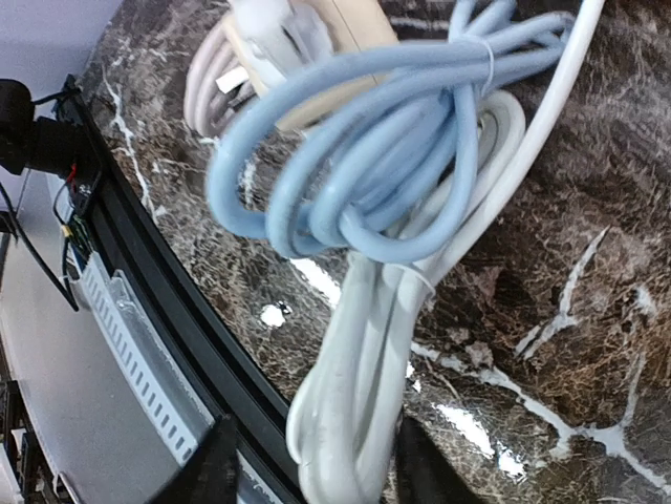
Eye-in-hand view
Is the spot at pixel (323, 318) out past 10 centimetres from the camera?
=> Yes
Is the spot at pixel (463, 281) out past 40 centimetres from the camera?
=> No
Is the spot at pixel (22, 187) out past 31 centimetres from the camera?
=> Yes
